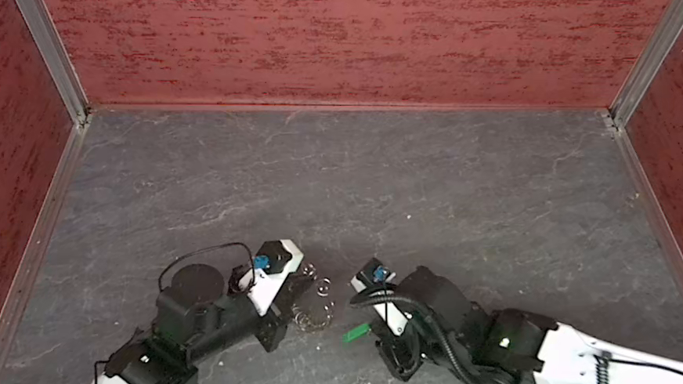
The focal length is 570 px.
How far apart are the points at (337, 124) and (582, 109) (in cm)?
54.2
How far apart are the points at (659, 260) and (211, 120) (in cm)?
91.1
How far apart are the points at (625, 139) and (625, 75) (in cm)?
14.6
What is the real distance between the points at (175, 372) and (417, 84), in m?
0.814
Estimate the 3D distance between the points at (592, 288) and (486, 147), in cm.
34.3
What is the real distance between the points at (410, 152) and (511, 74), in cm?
27.7
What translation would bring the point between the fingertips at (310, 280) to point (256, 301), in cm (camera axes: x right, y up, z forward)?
-6.4, -0.9, -8.2
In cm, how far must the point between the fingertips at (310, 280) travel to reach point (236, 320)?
13.7
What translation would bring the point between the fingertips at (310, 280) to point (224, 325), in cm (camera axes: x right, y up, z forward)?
-9.9, -3.0, -11.3
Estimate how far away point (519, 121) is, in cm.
123.1
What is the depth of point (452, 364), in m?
0.591
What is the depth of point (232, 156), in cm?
115.7
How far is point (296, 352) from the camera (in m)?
0.900
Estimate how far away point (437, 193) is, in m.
1.106
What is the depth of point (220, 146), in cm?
117.8
